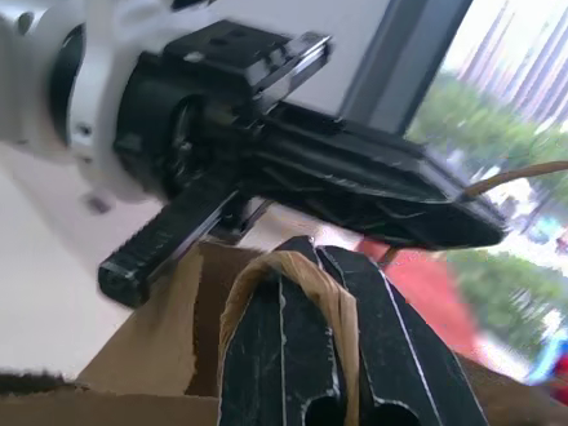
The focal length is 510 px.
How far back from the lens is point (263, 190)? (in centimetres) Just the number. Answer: 15.5
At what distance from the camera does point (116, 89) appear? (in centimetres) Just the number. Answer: 15.0
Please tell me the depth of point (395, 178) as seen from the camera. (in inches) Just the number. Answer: 5.5
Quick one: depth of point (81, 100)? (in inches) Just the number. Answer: 5.9
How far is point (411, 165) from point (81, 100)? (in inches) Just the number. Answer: 3.8
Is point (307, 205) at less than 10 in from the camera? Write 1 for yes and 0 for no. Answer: 1
